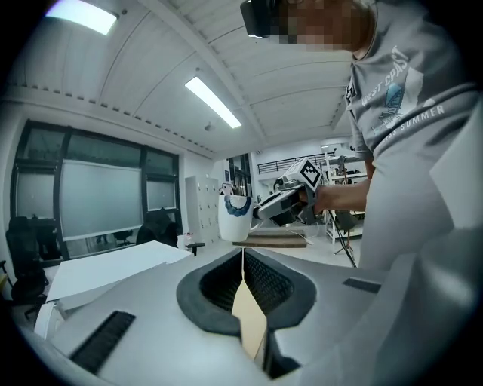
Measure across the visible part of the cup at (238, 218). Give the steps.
Physical size ≈ 6.6 cm
Opposite edges: (218, 217), (251, 219)
Size in pixels = √((251 - 218)² + (219 - 217)²) = 33 px
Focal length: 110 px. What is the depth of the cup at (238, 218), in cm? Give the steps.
Depth = focal length · physical size / size in pixels = 110 · 6.6 / 33 = 22.0 cm
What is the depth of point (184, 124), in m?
2.16
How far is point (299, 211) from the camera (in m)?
0.26
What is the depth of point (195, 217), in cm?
257.2
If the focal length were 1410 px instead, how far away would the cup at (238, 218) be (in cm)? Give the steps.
Depth = focal length · physical size / size in pixels = 1410 · 6.6 / 33 = 282.0 cm
